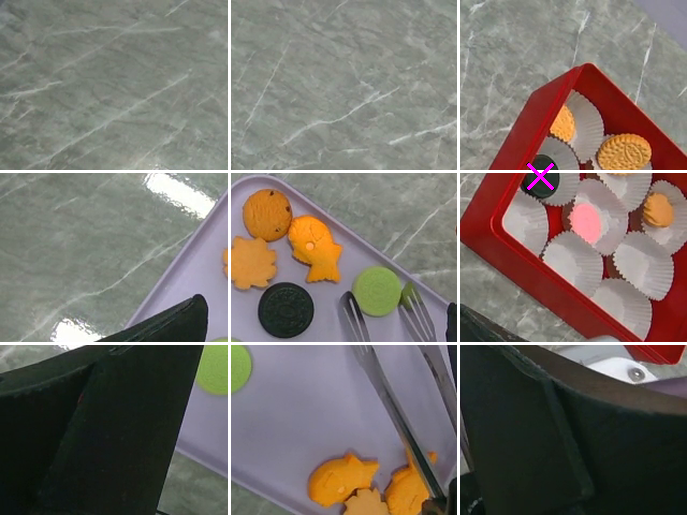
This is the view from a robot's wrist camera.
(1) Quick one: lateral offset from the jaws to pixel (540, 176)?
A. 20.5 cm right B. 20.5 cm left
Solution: A.
